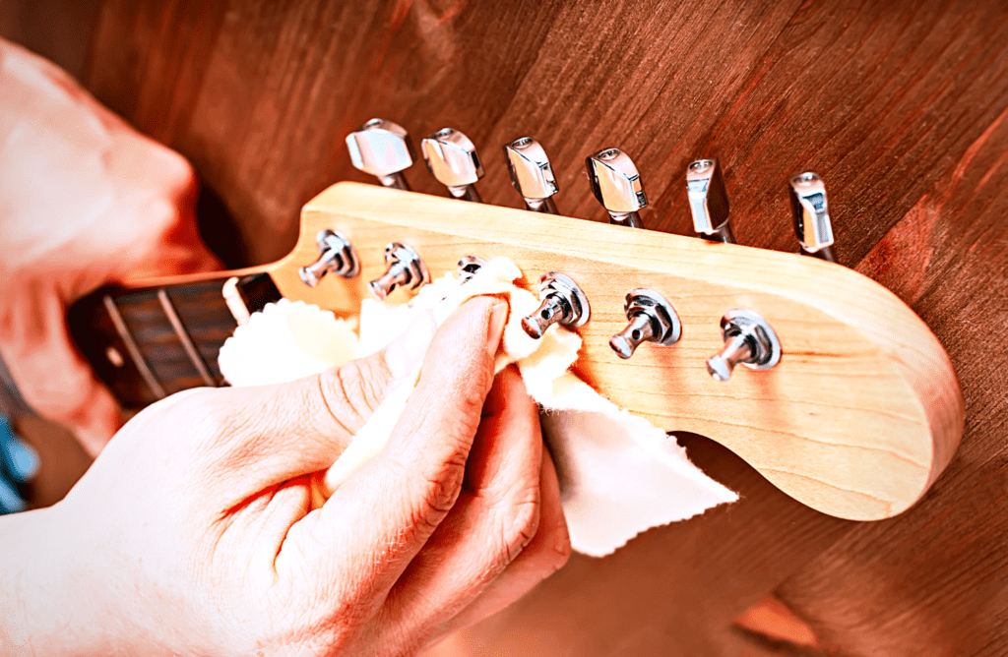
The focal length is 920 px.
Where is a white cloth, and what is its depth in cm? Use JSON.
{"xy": [575, 415], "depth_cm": 29.7}
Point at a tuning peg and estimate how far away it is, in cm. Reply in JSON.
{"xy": [811, 215], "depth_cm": 22.2}
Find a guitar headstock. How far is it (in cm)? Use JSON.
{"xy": [778, 414], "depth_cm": 24.5}
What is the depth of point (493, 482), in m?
0.280
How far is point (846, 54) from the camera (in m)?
0.262
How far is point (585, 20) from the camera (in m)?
0.309
